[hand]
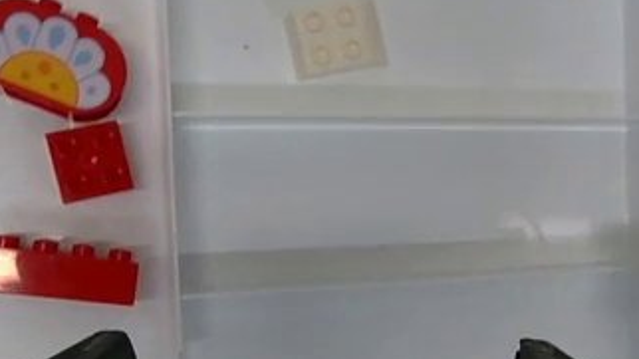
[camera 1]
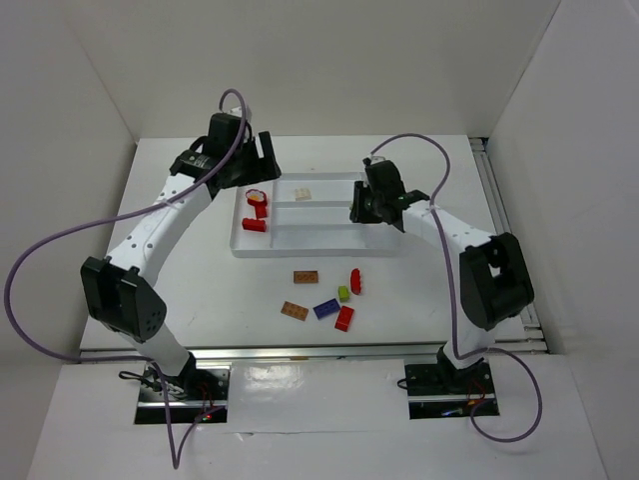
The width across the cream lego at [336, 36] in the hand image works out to 4.7 cm.
